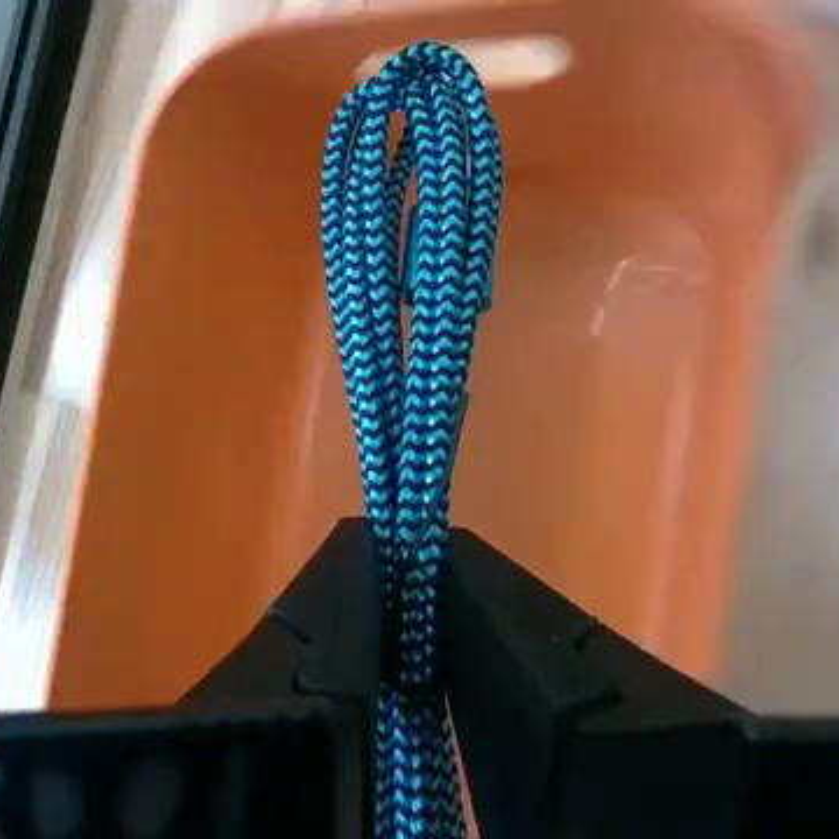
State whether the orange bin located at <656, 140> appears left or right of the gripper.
right
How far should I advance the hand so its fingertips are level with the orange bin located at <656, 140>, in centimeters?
8.4 centimeters
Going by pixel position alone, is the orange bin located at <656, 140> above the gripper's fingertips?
yes
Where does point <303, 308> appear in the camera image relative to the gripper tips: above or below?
above
